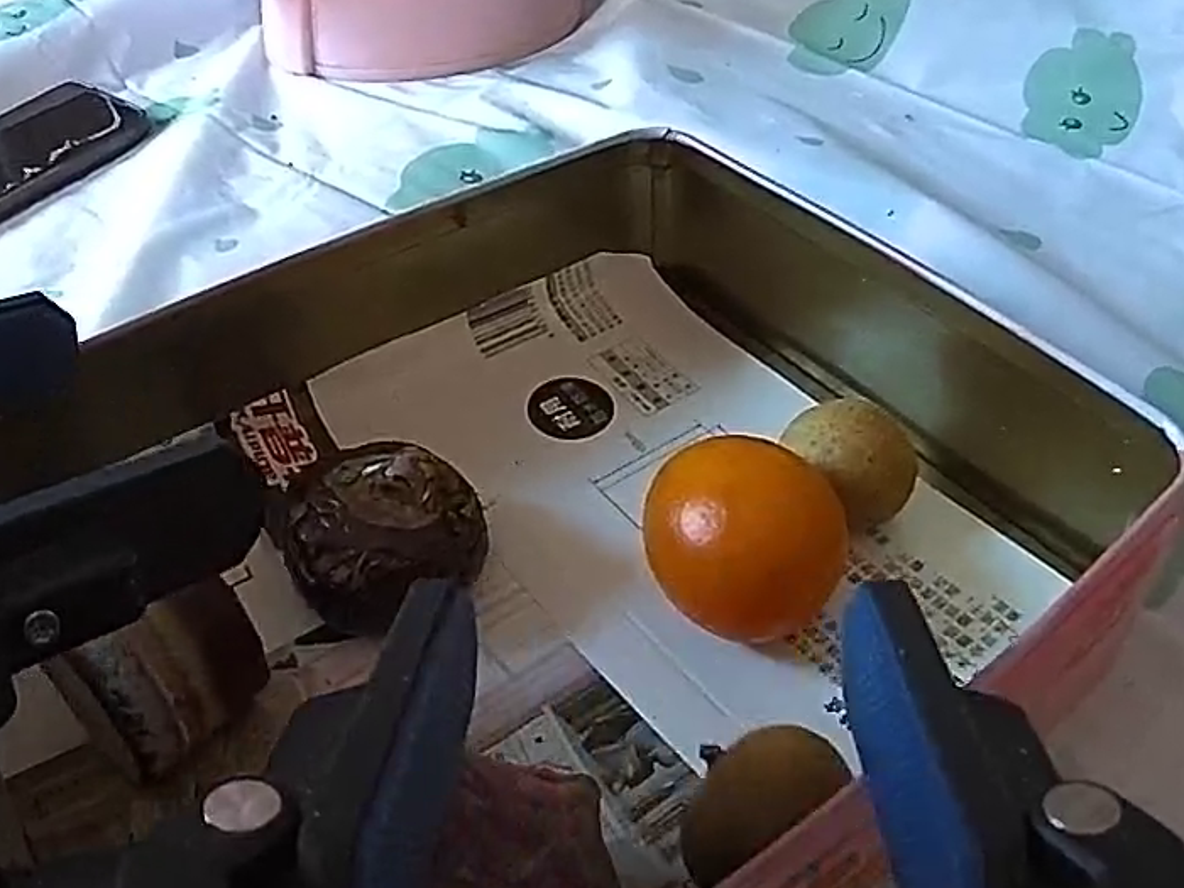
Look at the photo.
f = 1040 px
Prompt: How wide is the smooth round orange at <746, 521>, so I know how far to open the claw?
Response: About 3.4 cm.

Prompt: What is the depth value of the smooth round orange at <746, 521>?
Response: About 16.8 cm.

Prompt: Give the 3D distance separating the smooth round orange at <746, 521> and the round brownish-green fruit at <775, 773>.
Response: About 4.2 cm.

